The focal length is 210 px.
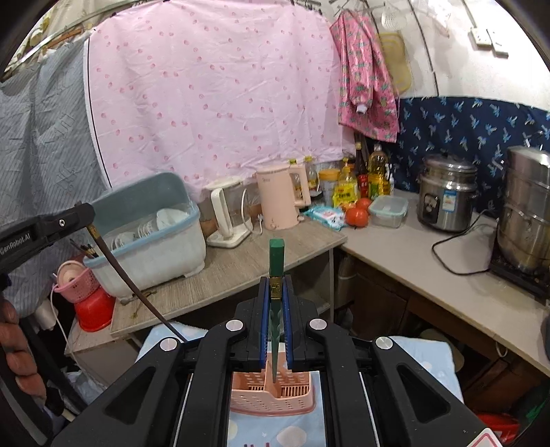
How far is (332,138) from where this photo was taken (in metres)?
1.015

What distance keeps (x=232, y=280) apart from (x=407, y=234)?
616mm

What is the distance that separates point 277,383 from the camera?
11.92 inches

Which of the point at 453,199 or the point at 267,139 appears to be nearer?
the point at 453,199

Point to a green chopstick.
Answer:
(277,261)

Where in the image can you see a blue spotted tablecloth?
[292,433]

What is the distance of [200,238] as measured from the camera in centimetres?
61.5

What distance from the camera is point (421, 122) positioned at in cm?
74.3

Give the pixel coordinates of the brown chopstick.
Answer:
(130, 282)

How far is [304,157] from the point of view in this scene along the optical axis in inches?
37.96

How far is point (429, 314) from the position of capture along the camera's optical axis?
1.666 feet

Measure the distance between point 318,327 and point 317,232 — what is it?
0.686 metres

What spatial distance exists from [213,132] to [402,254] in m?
0.793

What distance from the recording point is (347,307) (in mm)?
1018

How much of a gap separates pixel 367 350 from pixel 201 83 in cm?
88.6

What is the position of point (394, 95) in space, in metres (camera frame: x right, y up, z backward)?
(0.582, 0.672, -0.775)

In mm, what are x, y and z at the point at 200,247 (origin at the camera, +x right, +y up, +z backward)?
(-228, -48, -612)

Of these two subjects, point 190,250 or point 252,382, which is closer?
point 252,382

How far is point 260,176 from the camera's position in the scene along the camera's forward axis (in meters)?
0.753

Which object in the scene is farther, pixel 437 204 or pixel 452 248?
pixel 437 204
